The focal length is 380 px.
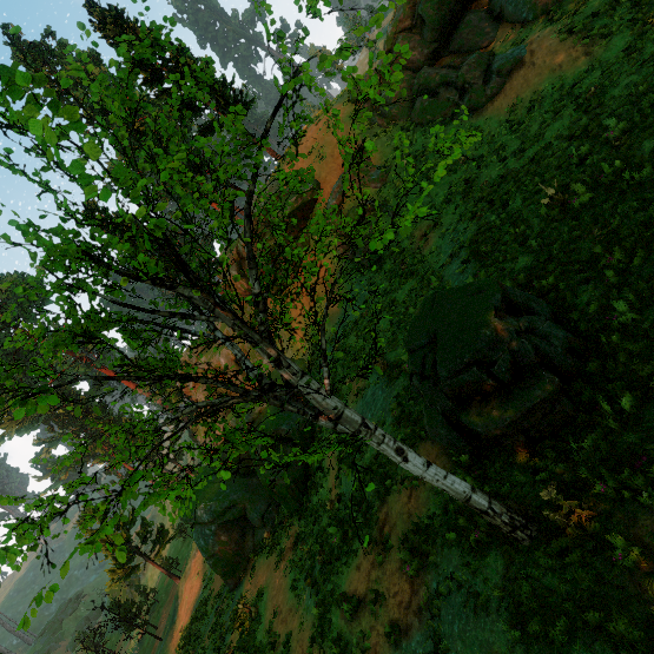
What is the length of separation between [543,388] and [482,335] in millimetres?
1376

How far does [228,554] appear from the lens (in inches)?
861

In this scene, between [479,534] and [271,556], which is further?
[271,556]

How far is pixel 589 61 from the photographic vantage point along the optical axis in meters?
12.1

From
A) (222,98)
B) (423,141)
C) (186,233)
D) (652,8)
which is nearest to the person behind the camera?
(186,233)

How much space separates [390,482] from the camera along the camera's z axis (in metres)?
10.9

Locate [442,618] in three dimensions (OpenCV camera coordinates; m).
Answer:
(2.30, 5.81, 7.80)

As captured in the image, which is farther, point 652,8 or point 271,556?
point 271,556

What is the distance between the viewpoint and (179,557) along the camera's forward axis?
51182mm

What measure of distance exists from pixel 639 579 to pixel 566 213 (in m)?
8.39

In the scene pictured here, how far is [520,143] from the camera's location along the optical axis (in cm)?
1375

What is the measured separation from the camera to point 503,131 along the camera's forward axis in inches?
568

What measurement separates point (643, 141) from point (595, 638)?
10.2 m

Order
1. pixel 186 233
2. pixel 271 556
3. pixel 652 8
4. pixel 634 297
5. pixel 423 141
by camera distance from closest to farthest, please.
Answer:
pixel 186 233, pixel 634 297, pixel 652 8, pixel 423 141, pixel 271 556

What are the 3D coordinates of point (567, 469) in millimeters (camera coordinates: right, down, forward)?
(4258, 2517, 6885)

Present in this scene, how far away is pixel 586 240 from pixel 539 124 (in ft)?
21.7

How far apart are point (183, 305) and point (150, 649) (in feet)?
170

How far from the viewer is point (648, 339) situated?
686cm

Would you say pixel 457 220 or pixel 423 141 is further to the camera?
pixel 423 141

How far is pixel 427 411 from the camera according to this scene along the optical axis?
8.67 m

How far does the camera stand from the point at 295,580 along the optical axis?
1534cm

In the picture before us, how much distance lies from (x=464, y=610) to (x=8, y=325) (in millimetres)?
69693

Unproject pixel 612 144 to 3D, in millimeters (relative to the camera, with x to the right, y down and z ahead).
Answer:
(7485, -4821, 9955)
